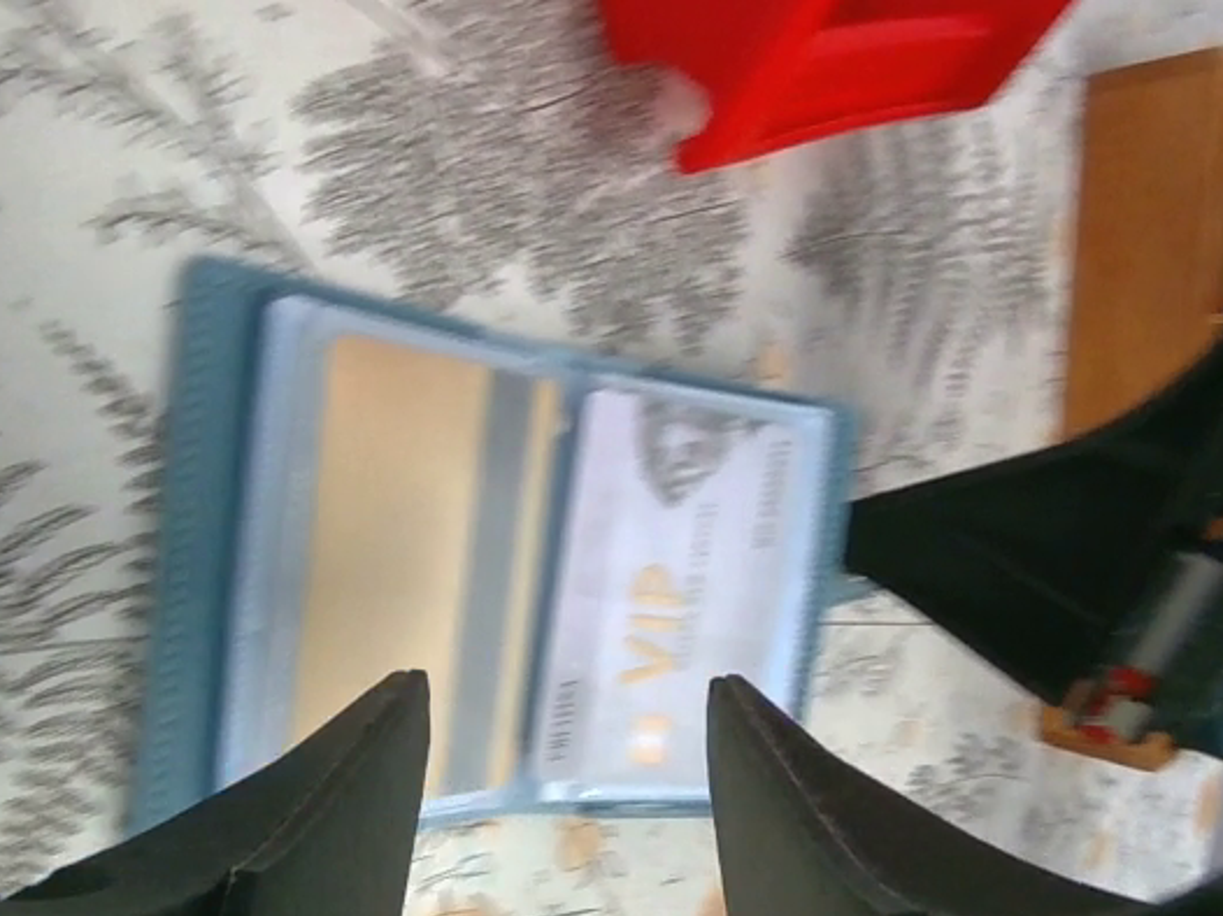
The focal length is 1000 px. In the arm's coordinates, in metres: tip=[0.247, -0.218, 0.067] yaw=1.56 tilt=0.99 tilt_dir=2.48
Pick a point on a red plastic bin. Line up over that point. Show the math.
Red plastic bin: at (780, 47)
Where the gripper would land: (378, 635)
Error right in the picture: about 0.057 m
Error up in the picture: about 0.107 m
Picture right, in the arm's axes = (cos(yaw), sin(yaw)) = (cos(1.56), sin(1.56)) = (0.011, 1.000)
Picture up, in the arm's axes = (-sin(yaw), cos(yaw)) = (-1.000, 0.011)
Move = error right * picture right + error up * picture up = 0.057 * (0.011, 1.000) + 0.107 * (-1.000, 0.011) = (-0.106, 0.058) m
New position = tip + move = (0.247, -0.218) + (-0.106, 0.058) = (0.141, -0.160) m
Distance to move = sqrt((-0.106)^2 + 0.058^2) = 0.121 m
Lined up to begin with (within 0.02 m)? 0.121 >= 0.02, so no
